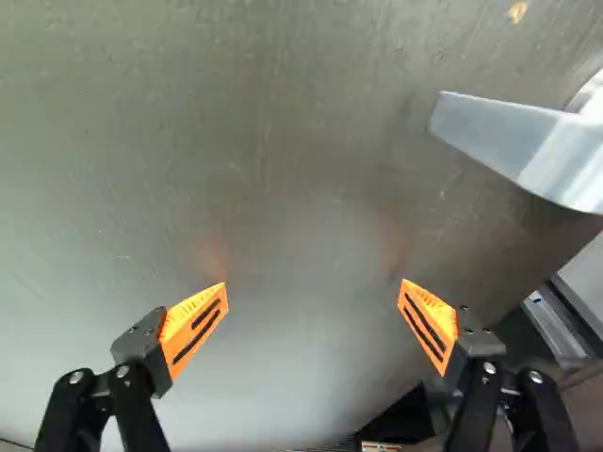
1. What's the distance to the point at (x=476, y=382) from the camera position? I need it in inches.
3.8
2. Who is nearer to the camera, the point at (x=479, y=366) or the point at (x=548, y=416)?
point at (x=548, y=416)
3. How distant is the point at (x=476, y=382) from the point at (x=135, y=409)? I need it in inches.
5.5
